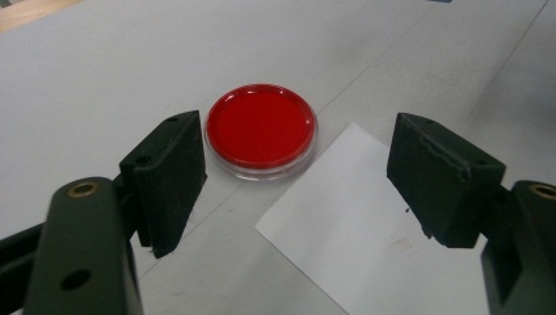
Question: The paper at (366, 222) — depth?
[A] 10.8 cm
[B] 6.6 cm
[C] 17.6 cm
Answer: C

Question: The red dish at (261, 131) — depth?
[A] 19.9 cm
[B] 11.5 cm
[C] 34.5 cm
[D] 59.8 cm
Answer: A

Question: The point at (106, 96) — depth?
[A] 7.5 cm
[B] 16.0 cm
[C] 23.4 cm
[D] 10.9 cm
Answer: C

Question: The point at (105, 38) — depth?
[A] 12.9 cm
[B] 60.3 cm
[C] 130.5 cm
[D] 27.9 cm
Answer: D

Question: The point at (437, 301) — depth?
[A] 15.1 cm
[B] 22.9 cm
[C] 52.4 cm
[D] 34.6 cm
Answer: A

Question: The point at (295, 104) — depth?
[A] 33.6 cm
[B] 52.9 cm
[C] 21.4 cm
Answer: C

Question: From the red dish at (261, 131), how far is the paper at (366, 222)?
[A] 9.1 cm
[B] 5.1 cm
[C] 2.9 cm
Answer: A

